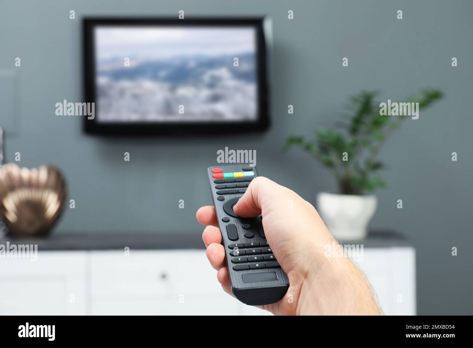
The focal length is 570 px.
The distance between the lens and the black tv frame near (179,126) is 2.07 m.
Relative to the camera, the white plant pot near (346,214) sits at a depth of 1.91 m.
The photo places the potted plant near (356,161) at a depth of 1.99 m.
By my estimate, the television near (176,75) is 2.07 m from the camera.
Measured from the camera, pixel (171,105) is 2.07 m away.
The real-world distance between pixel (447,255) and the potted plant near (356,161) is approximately 0.53 m.
